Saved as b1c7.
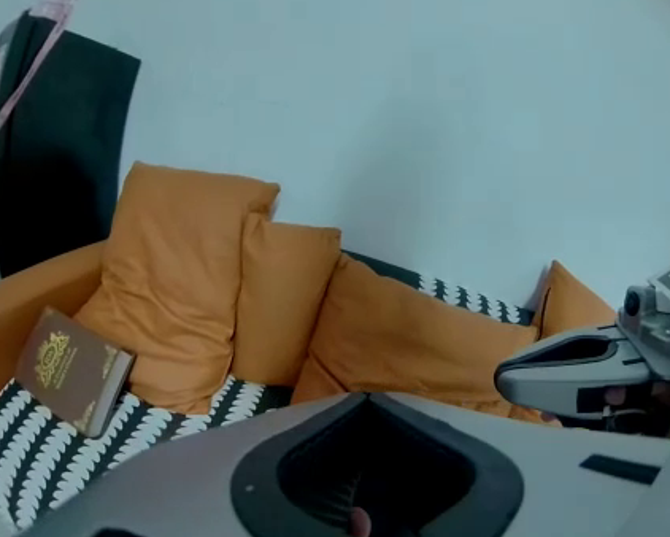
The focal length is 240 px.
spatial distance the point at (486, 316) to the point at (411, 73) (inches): 22.7
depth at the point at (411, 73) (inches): 17.2
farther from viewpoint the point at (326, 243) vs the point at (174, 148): point at (174, 148)
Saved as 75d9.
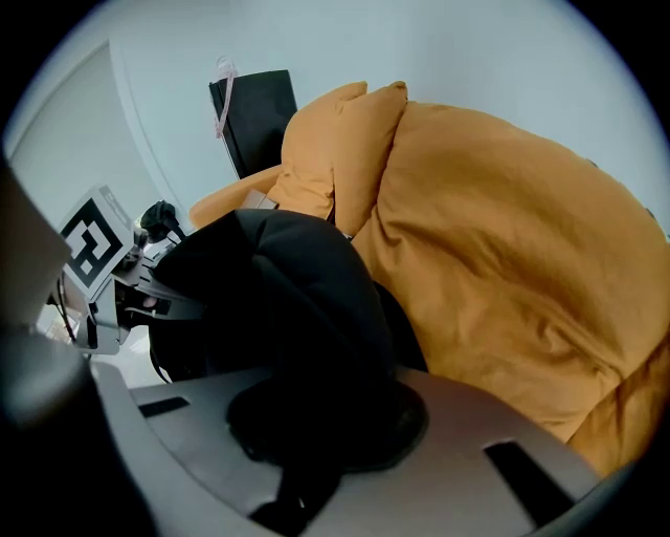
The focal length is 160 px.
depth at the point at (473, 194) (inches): 4.8
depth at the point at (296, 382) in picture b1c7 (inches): 18.7
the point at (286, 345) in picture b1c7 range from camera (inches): 17.8
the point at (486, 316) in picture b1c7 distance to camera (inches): 18.4
